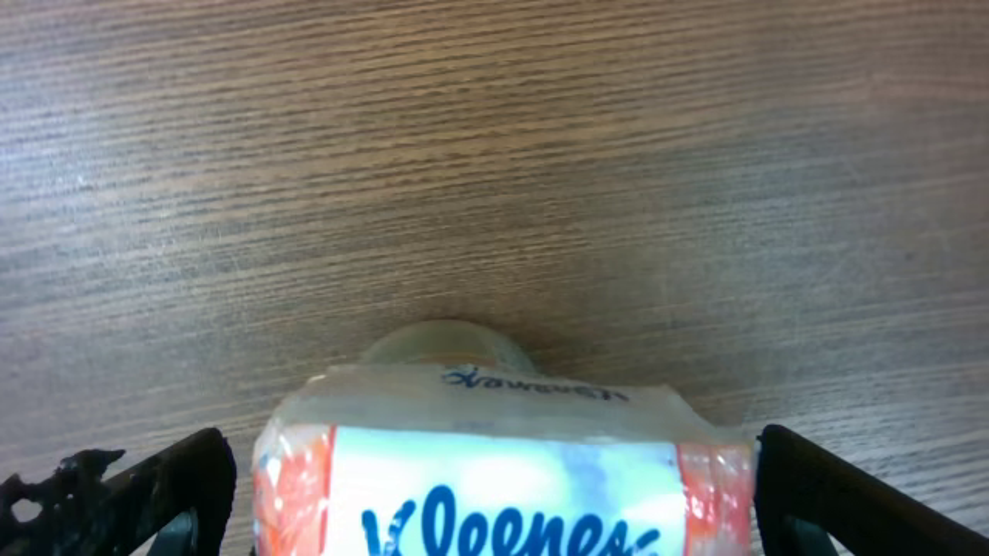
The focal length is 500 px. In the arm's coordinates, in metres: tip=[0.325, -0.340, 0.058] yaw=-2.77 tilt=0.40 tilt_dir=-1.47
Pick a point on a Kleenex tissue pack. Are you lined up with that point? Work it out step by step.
Kleenex tissue pack: at (502, 487)
Going straight down, the gripper lands at: (469, 367)
Error right in the picture ≈ -0.002 m
Error up in the picture ≈ 0.014 m (measured in the arm's xy plane; from this camera angle, the point appears below the landing spot)
Picture right, in the arm's axes = (cos(yaw), sin(yaw)) = (cos(-2.77), sin(-2.77)) = (-0.932, -0.363)
Picture up, in the arm's axes = (-sin(yaw), cos(yaw)) = (0.363, -0.932)
Move = error right · picture right + error up · picture up = -0.002 · (-0.932, -0.363) + 0.014 · (0.363, -0.932) = (0.007, -0.012) m
New position = tip + move = (0.325, -0.340) + (0.007, -0.012) = (0.332, -0.352) m
Length of the move = √(0.007² + (-0.012)²) = 0.014 m
Lined up (within 0.02 m)? 0.014 < 0.02, so yes
